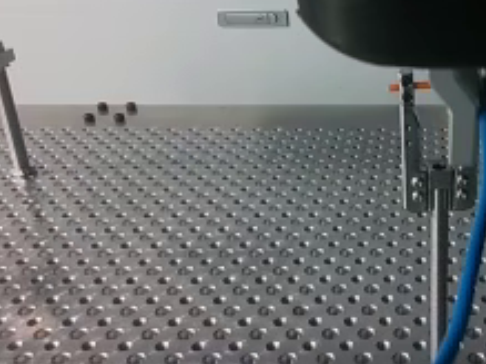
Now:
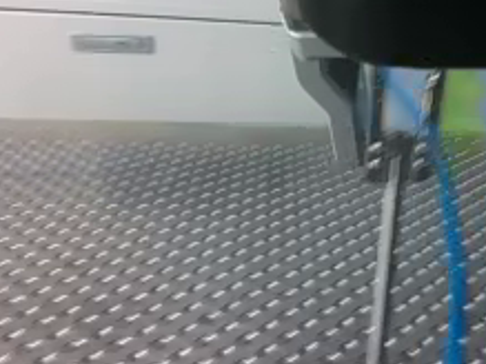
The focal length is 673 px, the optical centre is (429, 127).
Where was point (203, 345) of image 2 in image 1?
[295, 337]
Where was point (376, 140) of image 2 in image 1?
[424, 174]
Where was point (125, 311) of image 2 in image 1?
[233, 301]
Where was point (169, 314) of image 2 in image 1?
[270, 305]
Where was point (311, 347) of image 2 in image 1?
[389, 344]
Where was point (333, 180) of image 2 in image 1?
hidden
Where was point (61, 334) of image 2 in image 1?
[180, 321]
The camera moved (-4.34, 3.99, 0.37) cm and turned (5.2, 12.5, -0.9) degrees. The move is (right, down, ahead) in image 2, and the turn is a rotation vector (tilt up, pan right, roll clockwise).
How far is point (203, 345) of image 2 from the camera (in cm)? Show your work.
In image 1: (295, 337)
Lens distortion: small
Corrected for the turn = (295, 337) rotated by (-5.2, -12.5, 0.9) degrees = (120, 421)
Shift in x = 120 - 203 = -83 px
Pixels from centre = 120 - 429 = -309 px
Depth = (focal length × move right - pixels from centre × move ahead) / shift = (673 × (-4.34) - (-309) × 0.37) / (-83) = (-2920.82 - (-114.33)) / (-83) = -2806.49 / (-83) = 33.8 cm
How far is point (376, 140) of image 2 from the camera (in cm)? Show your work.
In image 1: (424, 174)
Lens distortion: small
Corrected for the turn = (424, 174) rotated by (-5.2, -12.5, 0.9) degrees = (272, 237)
Shift in x = 272 - 376 = -104 px
Pixels from centre = 272 - 429 = -157 px
Depth = (focal length × move right - pixels from centre × move ahead) / shift = (673 × (-4.34) - (-157) × 0.37) / (-104) = (-2920.82 - (-58.09)) / (-104) = -2862.73 / (-104) = 27.5 cm
